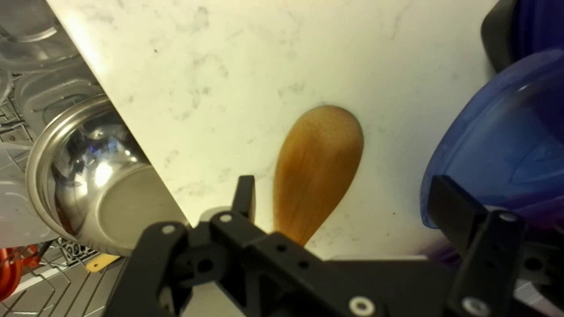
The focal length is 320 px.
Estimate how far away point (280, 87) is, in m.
0.214
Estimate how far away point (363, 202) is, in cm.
25.5
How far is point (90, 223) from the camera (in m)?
0.434
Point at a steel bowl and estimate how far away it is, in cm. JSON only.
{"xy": [100, 196], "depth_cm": 41.9}
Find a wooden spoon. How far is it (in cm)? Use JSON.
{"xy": [320, 154], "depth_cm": 21.6}
